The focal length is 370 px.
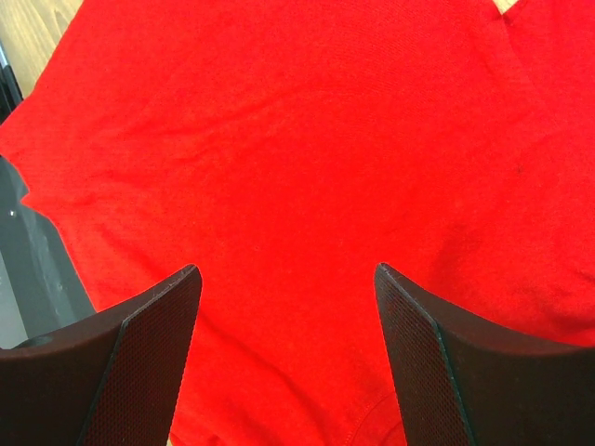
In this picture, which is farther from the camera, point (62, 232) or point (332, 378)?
point (62, 232)

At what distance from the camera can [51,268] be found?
41.7cm

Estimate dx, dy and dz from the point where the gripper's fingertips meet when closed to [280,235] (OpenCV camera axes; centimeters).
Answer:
(-1.0, -1.1, 14.1)

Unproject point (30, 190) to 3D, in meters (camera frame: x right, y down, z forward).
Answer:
(-0.326, -0.042, 0.435)

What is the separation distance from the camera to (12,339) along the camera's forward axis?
440mm

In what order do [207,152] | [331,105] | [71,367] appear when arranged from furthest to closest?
1. [207,152]
2. [331,105]
3. [71,367]

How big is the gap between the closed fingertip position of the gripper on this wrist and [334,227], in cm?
12.7

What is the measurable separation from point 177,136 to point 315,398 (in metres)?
0.257

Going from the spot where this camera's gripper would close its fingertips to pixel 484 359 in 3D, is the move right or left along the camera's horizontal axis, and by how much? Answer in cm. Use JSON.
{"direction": "right", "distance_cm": 3.7}

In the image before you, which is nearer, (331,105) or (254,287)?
(331,105)

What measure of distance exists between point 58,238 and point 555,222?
0.475m

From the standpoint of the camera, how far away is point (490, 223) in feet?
0.745

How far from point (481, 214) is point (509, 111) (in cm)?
6.6

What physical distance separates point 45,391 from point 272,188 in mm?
242

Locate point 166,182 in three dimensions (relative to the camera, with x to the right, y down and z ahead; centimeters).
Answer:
(-12.6, -4.0, 34.4)

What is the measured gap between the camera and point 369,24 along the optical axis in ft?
0.876

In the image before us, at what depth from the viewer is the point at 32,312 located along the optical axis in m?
0.429

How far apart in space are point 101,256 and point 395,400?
1.035 feet

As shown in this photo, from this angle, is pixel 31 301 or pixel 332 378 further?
pixel 31 301

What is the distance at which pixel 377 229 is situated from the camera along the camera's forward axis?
25.7 centimetres

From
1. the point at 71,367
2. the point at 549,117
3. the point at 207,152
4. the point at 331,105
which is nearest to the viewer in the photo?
the point at 71,367

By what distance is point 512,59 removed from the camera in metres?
0.224

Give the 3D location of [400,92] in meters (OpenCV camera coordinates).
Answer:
(0.070, -0.093, 0.255)

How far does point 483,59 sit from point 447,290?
0.151 m

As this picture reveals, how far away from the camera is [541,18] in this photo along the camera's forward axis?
219 millimetres

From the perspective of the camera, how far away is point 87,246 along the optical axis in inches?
15.36

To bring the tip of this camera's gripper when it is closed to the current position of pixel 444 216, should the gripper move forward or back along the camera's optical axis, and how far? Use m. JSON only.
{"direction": "forward", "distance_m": 0.090}
